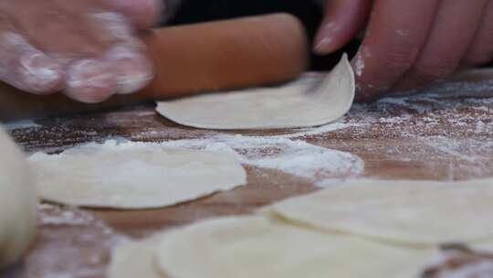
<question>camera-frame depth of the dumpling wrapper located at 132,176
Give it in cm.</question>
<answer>36.3</answer>
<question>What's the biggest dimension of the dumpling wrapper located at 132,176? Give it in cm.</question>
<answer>8.5</answer>
